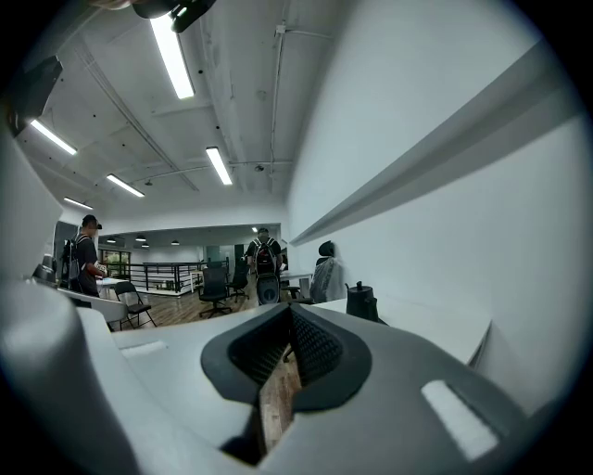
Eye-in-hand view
kettle pixel = (362, 301)
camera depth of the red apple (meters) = Red apple not found
estimated depth of point (258, 153) (meters) = 2.80
distance from camera to point (356, 242) (meters) = 1.22
